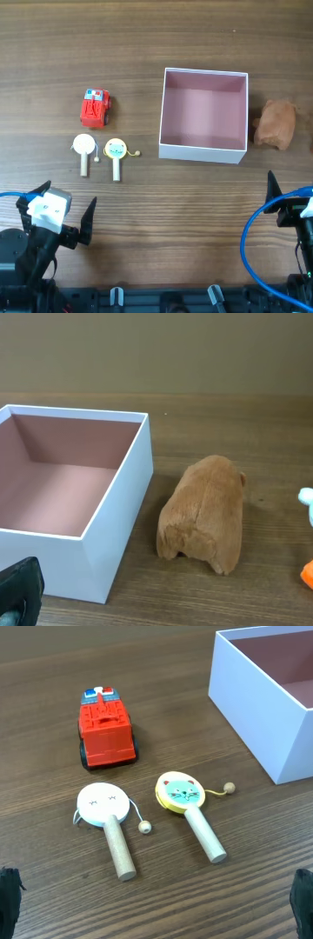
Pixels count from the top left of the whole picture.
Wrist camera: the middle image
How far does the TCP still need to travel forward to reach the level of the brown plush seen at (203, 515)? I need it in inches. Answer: Still 5.2 inches.
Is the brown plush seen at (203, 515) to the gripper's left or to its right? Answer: Easy: right.
